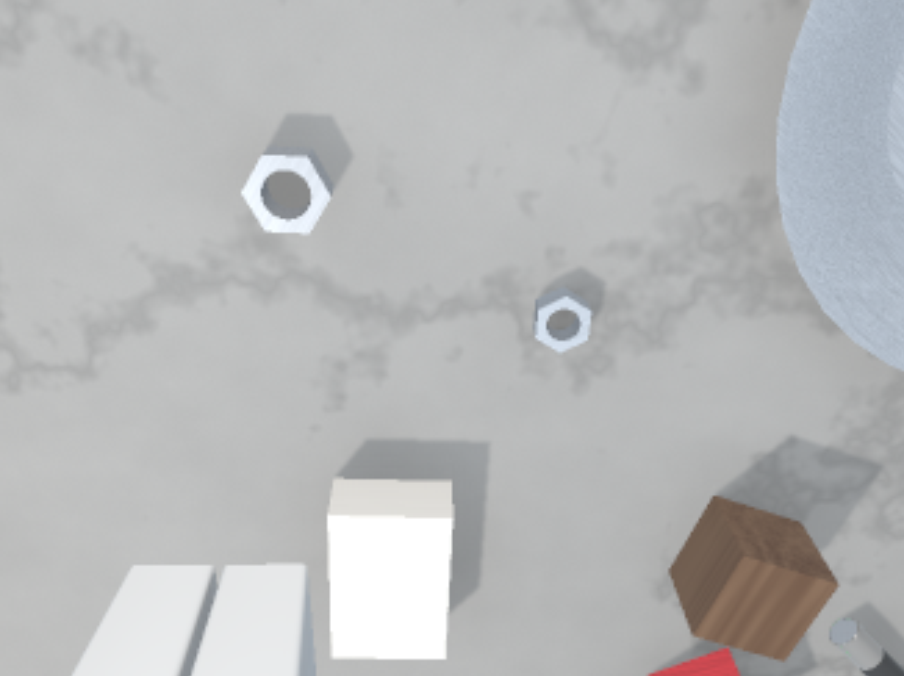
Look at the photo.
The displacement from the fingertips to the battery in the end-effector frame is 22 cm to the right, 21 cm down and 22 cm forward.
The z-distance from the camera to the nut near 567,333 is 34 cm.
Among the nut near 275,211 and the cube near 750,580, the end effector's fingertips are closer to the nut.
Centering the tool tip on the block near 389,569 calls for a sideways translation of 1 cm to the right.
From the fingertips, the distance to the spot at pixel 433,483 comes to 26 cm.
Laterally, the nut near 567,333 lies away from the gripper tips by 8 cm to the right.
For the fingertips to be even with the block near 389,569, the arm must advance 21 cm.
